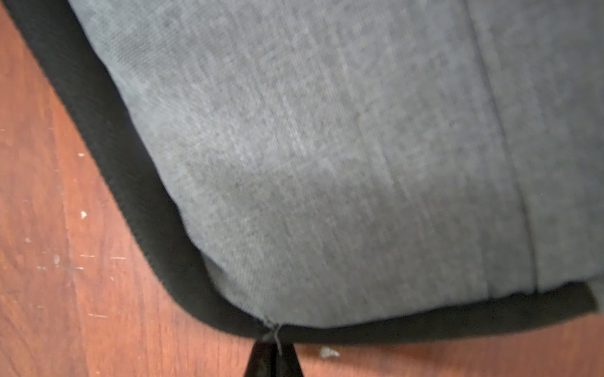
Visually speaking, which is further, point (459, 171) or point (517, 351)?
point (517, 351)

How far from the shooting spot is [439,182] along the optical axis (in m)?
0.07

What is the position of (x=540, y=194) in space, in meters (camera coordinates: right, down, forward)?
(0.055, 0.001, 0.075)

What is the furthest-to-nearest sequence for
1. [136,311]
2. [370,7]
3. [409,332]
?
[136,311] → [409,332] → [370,7]

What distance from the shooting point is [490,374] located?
0.333 ft

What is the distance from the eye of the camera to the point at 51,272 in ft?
0.38

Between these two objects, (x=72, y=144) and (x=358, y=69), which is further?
(x=72, y=144)

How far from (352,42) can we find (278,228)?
48 mm

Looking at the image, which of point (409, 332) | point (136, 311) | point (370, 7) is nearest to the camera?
point (370, 7)

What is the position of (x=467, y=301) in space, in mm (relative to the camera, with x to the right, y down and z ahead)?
(46, 30, 90)

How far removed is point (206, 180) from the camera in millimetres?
84

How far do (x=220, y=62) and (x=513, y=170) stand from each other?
0.07 m

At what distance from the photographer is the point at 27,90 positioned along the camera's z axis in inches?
3.77

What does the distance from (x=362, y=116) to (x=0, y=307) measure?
0.552ft

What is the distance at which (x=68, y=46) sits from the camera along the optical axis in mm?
81

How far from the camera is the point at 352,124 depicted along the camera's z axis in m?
0.07

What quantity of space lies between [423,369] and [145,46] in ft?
0.40

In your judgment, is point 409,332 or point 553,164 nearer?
point 553,164

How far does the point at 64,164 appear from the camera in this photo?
10.1cm

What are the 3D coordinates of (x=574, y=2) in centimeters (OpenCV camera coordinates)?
(5.4, -3.5, 6.5)

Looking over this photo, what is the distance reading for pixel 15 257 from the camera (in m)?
0.12

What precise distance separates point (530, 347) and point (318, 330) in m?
0.06

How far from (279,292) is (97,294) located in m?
0.08
